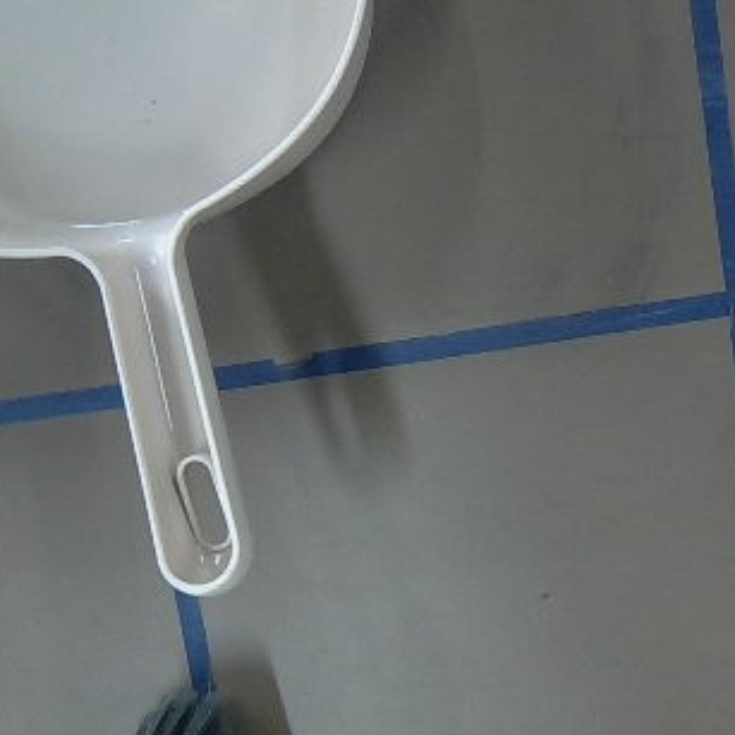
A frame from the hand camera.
Query: If a tool must reach the white plastic dustpan from the side not facing the dustpan handle, is that right or left, from the camera's view?
Result: left
Query: If the picture were mirrored horizontally, on which side of the white plastic dustpan would the dustpan handle show up, left or right?
Result: left
Query: If the image is covered over from the bottom upward, is the dustpan handle hidden before the white plastic dustpan?
Result: yes
